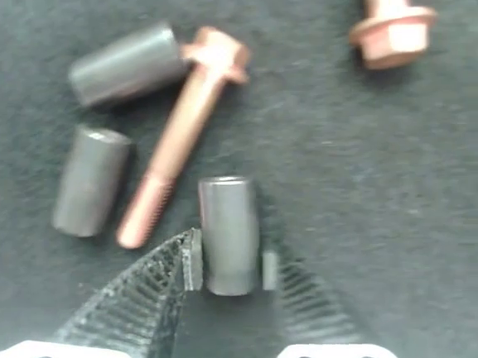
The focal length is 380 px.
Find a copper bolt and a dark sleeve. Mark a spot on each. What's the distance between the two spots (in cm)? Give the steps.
Copper bolt: pixel (178, 148), depth ~ 12.7 cm
Dark sleeve: pixel (229, 214), depth ~ 11.5 cm
Gap across the image ~ 2.7 cm
Depth gap = 12.7 - 11.5 = 1.2 cm
Straight-line distance = sqrt(gap across the image**2 + depth gap**2) = sqrt(2.7**2 + 1.2**2) = 3.0 cm
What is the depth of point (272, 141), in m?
0.13
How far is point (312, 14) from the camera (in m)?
0.12
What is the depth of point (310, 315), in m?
0.09
